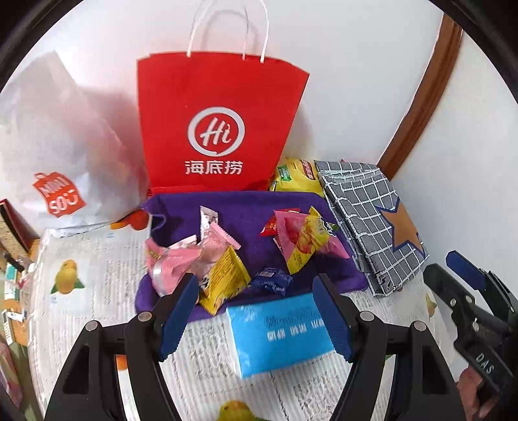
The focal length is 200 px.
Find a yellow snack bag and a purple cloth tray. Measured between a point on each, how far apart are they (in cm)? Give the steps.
Yellow snack bag: at (227, 278), depth ≈ 24.2 cm
Purple cloth tray: at (243, 212), depth ≈ 37.6 cm
Offset in the image plane ≈ 9.1 cm
Depth offset = 37.6 − 24.2 = 13.4 cm
Distance = √(offset in the image plane² + depth offset²) = √(9.1² + 13.4²) = 16.2 cm
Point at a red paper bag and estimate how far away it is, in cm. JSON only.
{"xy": [218, 114], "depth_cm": 24.1}
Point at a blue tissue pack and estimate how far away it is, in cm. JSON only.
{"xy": [277, 334], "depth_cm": 20.0}
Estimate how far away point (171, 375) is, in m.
0.19
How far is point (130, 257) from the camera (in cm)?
27.6
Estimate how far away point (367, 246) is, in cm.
33.0
